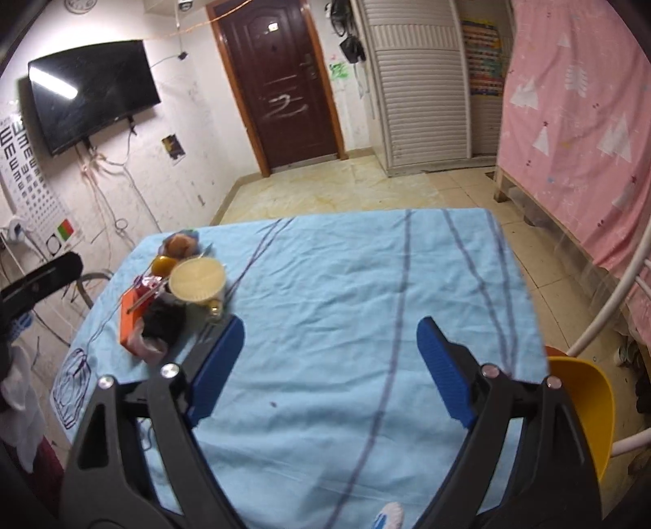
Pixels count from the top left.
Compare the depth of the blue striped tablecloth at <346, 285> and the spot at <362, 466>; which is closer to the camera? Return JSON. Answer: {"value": "spot at <362, 466>"}
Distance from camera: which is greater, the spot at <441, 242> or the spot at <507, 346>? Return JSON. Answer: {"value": "spot at <441, 242>"}
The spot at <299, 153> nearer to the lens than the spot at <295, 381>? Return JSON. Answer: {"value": false}
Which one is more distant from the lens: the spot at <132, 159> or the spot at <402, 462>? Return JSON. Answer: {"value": "spot at <132, 159>"}
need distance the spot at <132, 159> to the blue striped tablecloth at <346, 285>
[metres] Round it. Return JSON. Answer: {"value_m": 1.52}
